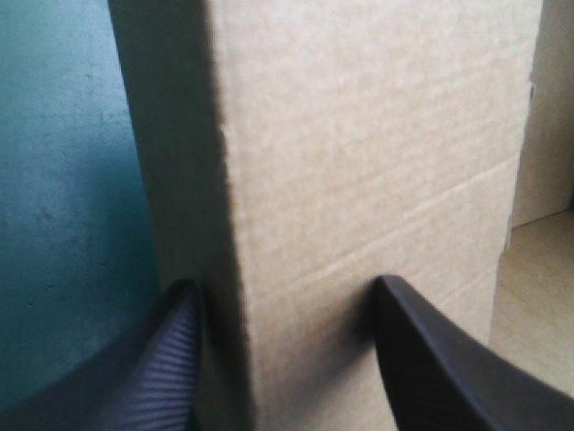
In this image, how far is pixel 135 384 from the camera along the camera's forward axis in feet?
0.248

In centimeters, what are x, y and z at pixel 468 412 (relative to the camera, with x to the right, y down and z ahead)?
(2.5, 2.7, 6.8)

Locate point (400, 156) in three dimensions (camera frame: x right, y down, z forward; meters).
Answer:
(0.026, -0.014, 0.111)

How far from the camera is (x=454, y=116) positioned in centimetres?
12.1

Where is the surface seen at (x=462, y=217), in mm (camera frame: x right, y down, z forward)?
(50, 0, 138)

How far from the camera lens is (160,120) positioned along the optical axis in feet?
0.382

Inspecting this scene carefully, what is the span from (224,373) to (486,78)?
10.1cm

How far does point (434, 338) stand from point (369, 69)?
53mm

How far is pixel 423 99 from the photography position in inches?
4.35

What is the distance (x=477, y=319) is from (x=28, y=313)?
0.236 meters

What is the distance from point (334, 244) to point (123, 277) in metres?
0.223

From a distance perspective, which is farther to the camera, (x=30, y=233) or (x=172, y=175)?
(x=30, y=233)

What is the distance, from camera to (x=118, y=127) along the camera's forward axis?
0.300 meters

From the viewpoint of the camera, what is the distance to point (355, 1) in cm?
8.9

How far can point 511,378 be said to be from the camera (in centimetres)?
7.5

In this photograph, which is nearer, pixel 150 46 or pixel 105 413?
pixel 105 413

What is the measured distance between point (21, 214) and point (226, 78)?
0.796ft

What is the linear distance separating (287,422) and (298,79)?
79 millimetres

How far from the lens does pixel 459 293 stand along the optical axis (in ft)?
0.499

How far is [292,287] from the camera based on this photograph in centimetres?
10.2

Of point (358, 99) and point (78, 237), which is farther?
point (78, 237)

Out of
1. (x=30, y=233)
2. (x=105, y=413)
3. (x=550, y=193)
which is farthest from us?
(x=550, y=193)

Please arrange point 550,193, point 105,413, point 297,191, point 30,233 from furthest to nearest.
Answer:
point 550,193 → point 30,233 → point 297,191 → point 105,413
